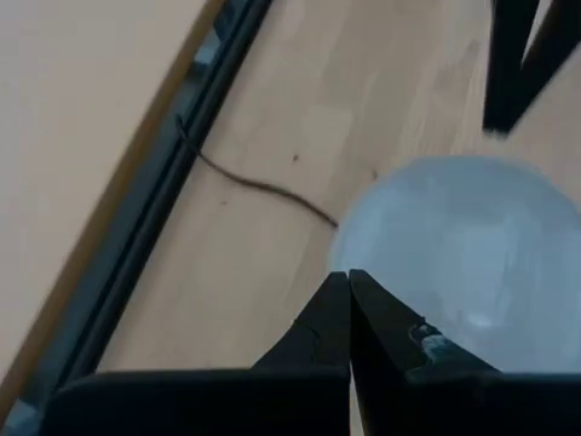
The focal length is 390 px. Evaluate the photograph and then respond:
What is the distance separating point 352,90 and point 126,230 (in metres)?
0.26

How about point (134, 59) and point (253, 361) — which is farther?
point (134, 59)

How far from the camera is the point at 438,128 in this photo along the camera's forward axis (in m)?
0.36

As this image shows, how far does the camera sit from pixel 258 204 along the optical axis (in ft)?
1.25

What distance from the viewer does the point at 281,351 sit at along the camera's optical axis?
0.06 metres

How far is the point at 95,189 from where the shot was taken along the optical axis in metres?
0.41

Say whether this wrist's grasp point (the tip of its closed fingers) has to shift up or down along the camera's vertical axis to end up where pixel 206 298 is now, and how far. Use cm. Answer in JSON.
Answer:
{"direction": "down", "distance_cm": 5.2}

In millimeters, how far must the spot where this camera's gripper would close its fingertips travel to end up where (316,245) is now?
243

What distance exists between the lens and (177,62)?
41.5 cm

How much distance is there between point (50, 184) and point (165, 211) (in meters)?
0.14

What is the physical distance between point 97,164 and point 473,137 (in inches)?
14.57

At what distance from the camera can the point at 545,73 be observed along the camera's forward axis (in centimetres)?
15.6

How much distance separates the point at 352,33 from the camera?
0.43 m

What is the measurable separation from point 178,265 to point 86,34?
0.32 meters

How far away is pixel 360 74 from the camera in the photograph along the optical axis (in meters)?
0.40

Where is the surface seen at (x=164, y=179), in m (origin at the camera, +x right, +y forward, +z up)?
(-0.124, 0.394, 0.038)

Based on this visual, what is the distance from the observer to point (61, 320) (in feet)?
1.22

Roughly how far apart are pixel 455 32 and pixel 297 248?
282 mm

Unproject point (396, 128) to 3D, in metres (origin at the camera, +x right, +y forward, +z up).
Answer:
(0.101, 0.367, 0.084)

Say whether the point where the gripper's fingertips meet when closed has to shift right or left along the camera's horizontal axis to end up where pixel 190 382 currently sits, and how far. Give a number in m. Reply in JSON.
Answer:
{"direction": "left", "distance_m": 0.025}

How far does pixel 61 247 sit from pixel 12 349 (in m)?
0.10

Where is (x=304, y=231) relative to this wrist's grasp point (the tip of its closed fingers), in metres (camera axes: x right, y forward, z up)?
(-0.003, 0.251, 0.007)

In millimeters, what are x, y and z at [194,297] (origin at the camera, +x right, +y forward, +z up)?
(-86, 356, -71)
